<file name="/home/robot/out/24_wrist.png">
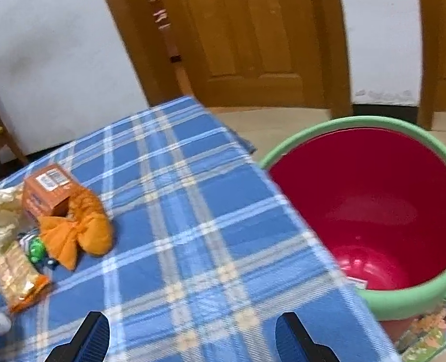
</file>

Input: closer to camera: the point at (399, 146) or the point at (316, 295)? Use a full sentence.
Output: Of the point at (399, 146) and the point at (316, 295), the one in front from the camera's view is the point at (316, 295).
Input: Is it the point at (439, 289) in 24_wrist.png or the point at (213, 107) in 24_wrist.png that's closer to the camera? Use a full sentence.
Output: Between the point at (439, 289) in 24_wrist.png and the point at (213, 107) in 24_wrist.png, the one more in the foreground is the point at (439, 289) in 24_wrist.png.
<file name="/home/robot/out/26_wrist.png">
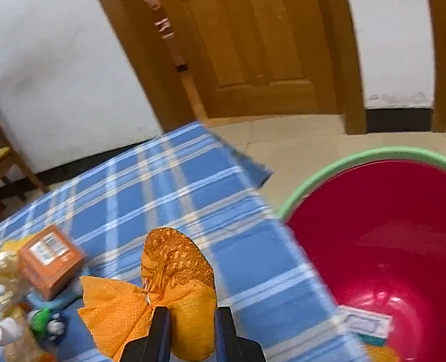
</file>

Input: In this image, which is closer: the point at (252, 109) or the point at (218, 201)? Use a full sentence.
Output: Of the point at (252, 109) and the point at (218, 201), nearest the camera position is the point at (218, 201).
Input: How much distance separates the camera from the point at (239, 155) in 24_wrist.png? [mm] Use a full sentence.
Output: The point at (239, 155) in 24_wrist.png appears at a camera distance of 302 mm.
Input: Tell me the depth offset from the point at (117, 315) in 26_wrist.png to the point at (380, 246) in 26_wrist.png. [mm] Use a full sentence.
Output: The depth of the point at (380, 246) in 26_wrist.png exceeds that of the point at (117, 315) in 26_wrist.png by 241 mm.
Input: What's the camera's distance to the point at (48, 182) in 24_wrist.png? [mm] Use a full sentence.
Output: Relative to the camera, the point at (48, 182) in 24_wrist.png sits at a depth of 240 mm.
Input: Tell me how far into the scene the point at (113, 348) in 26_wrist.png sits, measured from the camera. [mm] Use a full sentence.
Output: The distance from the camera to the point at (113, 348) in 26_wrist.png is 113 mm.
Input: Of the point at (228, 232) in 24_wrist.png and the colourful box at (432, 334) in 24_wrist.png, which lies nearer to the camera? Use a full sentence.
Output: Comparing how far the point at (228, 232) in 24_wrist.png and the colourful box at (432, 334) in 24_wrist.png are from the camera, the nearer is the point at (228, 232) in 24_wrist.png.
